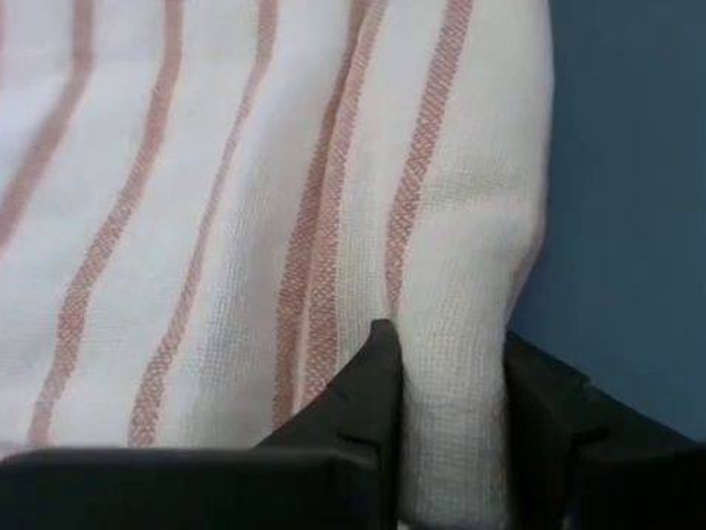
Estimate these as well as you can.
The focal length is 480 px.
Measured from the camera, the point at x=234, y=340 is 4 inches away.
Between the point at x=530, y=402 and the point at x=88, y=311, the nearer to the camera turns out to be the point at x=530, y=402.
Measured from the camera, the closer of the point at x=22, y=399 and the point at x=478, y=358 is the point at x=478, y=358.
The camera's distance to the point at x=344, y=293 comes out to 4 inches.
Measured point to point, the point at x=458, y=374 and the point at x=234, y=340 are 2 inches apart.
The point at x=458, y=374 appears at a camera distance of 3 inches.
